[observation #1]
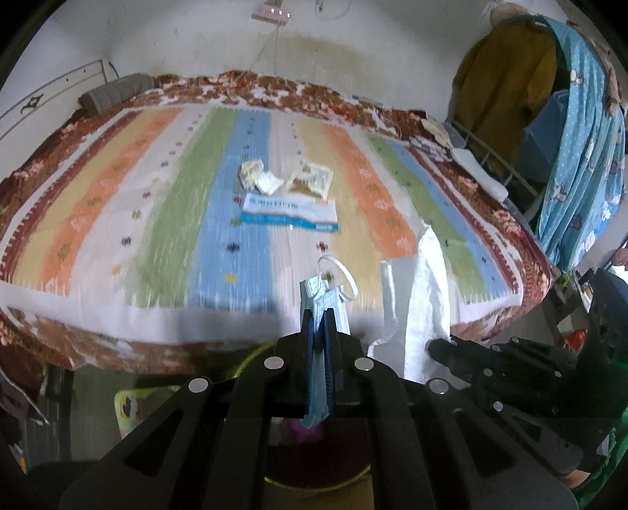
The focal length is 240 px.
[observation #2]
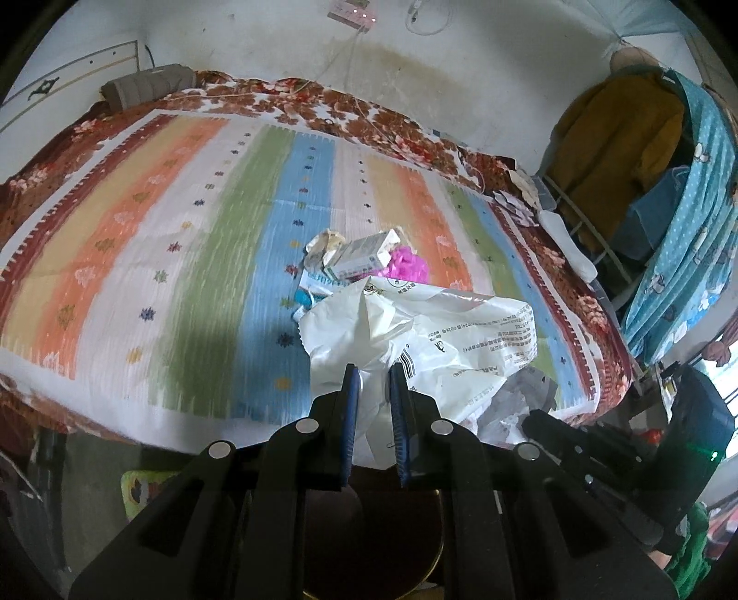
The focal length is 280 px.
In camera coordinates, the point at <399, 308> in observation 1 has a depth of 6 inches.
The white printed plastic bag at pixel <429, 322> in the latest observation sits 6 inches from the camera.
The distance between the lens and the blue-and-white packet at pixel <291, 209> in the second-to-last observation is 18 inches.
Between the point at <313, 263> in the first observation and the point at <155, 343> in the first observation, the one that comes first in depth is the point at <155, 343> in the first observation.
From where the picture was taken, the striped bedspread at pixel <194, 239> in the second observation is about 14 inches away.
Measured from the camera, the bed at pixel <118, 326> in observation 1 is 10 inches away.
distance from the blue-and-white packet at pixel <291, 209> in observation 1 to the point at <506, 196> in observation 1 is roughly 42 inches
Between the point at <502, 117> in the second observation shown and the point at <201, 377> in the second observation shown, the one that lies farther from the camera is the point at <502, 117> in the second observation shown.
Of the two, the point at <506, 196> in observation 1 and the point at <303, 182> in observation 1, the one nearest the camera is the point at <303, 182> in observation 1.
